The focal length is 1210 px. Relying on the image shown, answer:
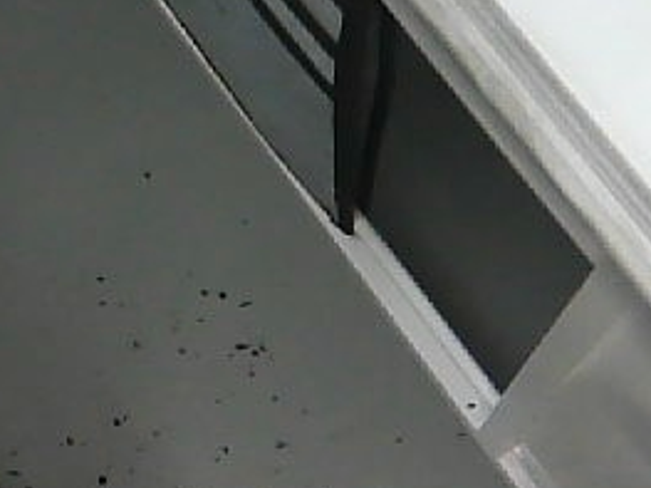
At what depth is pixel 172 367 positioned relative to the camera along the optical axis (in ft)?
3.615

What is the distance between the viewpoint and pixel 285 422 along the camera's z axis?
3.566 feet

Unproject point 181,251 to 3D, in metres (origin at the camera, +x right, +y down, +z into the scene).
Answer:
(-0.135, 0.007, 1.139)

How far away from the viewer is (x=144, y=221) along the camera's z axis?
1148 millimetres

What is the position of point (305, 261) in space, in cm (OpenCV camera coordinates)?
(-1.9, 1.6, 113.7)

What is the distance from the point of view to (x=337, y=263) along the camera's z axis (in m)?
1.136

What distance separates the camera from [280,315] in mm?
1119

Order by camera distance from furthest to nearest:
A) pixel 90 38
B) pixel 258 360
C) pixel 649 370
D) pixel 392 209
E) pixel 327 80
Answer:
pixel 90 38 → pixel 258 360 → pixel 392 209 → pixel 327 80 → pixel 649 370

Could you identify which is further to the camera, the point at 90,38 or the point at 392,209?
the point at 90,38

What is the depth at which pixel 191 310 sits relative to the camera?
1120 millimetres

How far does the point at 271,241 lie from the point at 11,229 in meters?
0.246

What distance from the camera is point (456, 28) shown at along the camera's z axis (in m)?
0.330

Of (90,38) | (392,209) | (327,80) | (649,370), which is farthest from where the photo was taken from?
(90,38)

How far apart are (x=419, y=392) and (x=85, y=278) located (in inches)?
12.92

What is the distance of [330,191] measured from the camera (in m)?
0.671

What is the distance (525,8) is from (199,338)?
823mm

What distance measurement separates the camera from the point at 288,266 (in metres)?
1.136

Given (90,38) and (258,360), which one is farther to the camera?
(90,38)

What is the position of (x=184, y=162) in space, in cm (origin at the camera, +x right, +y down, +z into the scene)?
(-13.5, -7.8, 116.8)

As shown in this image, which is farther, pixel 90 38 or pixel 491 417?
pixel 90 38

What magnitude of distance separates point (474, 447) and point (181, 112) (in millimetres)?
425

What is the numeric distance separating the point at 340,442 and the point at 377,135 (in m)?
0.540

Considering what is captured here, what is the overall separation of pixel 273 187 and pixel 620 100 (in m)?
0.864
